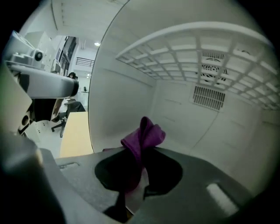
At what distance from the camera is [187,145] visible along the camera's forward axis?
6.49 inches

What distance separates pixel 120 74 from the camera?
0.134m

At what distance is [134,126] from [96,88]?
6.12 inches

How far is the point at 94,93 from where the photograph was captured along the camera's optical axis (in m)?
0.113

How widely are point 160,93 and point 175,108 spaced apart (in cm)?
7.5

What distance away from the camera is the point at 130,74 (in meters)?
0.150

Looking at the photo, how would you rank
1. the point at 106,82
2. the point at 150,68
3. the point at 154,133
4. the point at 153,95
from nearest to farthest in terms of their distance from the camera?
the point at 154,133
the point at 106,82
the point at 150,68
the point at 153,95

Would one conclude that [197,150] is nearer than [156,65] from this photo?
No

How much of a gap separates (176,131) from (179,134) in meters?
0.014

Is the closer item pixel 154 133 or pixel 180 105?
pixel 154 133

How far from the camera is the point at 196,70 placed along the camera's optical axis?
0.087 m

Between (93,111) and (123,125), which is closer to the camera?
(93,111)

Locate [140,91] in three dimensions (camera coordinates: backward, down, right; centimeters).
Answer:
(-18.9, -6.3, -0.1)

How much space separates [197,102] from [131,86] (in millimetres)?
188

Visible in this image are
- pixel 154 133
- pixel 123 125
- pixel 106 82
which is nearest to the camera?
pixel 154 133

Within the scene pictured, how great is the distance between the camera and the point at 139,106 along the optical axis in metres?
0.207

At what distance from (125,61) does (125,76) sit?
35 mm

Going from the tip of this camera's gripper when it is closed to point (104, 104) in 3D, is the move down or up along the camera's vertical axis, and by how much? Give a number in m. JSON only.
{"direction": "up", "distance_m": 0.069}

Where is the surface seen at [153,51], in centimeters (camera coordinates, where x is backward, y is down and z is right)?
(-8.1, -9.5, 2.0)

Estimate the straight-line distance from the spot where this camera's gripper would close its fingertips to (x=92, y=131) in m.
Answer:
0.106

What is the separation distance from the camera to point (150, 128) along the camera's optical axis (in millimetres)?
101

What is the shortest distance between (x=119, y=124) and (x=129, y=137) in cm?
8.8

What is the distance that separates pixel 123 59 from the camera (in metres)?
0.121

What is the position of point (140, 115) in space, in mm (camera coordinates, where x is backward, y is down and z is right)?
(-222, 10, -1)

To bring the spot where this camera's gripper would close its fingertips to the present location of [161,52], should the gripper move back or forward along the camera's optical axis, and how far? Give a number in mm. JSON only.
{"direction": "back", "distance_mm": 31}

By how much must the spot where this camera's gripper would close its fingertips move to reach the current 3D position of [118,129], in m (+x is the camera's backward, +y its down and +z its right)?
(-0.070, -0.005, -0.054)

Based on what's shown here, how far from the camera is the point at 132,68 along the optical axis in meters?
0.147
